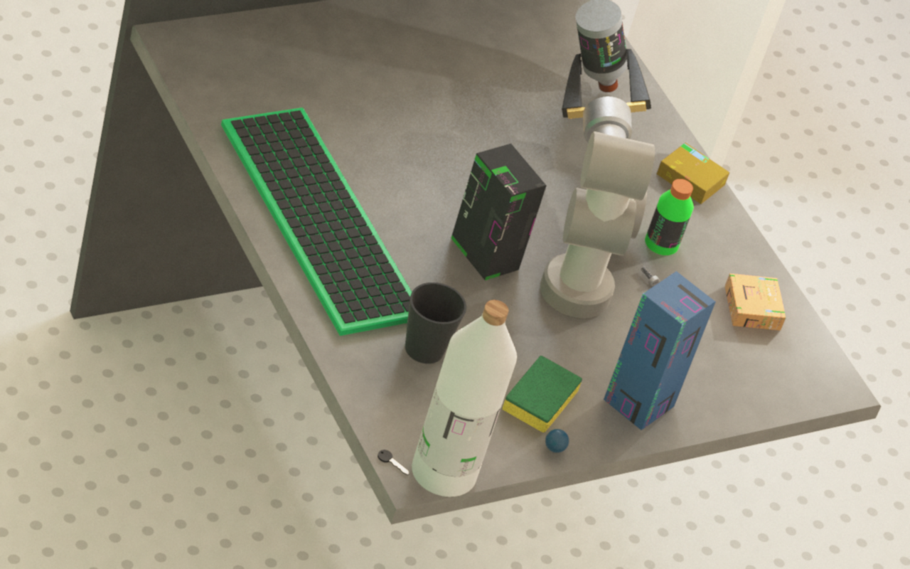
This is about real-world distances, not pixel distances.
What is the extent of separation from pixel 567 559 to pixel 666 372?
2.652ft

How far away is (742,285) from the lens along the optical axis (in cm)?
419.0

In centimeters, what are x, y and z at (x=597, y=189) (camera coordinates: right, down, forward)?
(19.5, -13.0, 397.1)

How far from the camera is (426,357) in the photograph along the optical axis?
3.967m

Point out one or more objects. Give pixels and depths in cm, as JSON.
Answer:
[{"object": "ball", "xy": [557, 440], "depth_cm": 389.1}, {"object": "box", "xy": [659, 350], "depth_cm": 388.4}]

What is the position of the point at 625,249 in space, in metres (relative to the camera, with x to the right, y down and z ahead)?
(0.236, -0.049, 4.022)

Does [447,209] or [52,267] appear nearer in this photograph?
[447,209]

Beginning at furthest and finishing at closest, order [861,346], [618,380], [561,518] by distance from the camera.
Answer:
1. [861,346]
2. [561,518]
3. [618,380]

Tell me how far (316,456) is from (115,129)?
627mm

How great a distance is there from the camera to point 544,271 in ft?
13.498

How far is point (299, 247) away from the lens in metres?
4.067

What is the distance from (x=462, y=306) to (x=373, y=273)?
170 mm

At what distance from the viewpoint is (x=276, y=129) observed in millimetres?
4226

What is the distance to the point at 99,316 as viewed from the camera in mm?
4794

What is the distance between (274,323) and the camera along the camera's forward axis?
15.975 feet

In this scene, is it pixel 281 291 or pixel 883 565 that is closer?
pixel 281 291

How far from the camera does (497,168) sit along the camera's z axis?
4.038 m

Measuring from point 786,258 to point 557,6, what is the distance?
2.918ft
